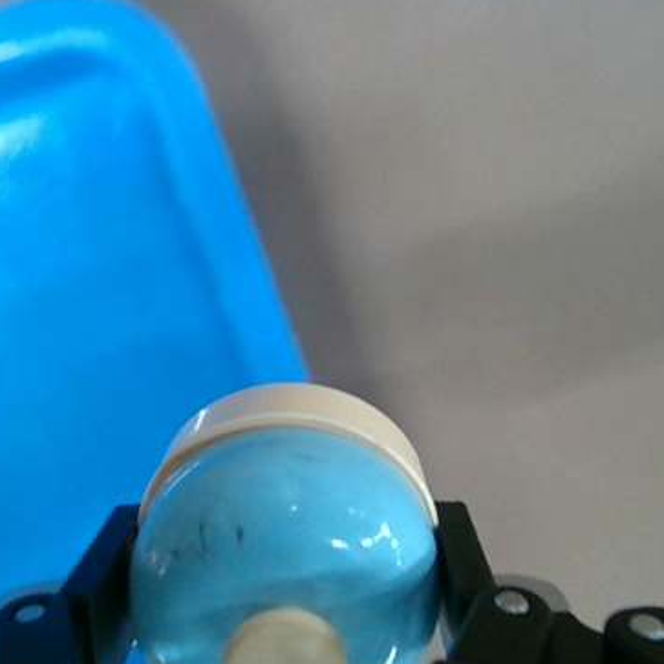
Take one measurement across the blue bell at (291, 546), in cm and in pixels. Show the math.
True span ≈ 5.5 cm
Edge pixels: (134, 546), (436, 546)
Apparent span = 436 − 134 = 302 px
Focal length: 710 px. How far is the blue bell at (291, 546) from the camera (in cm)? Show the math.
Distance from the camera = focal length × true span ÷ apparent span = 710 × 5.5 ÷ 302 = 12.9 cm
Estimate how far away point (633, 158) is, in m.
0.226
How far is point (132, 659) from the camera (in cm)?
28.3
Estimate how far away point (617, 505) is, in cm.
26.9
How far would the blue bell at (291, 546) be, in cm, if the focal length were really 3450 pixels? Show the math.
Distance from the camera = focal length × true span ÷ apparent span = 3450 × 5.5 ÷ 302 = 62.8 cm
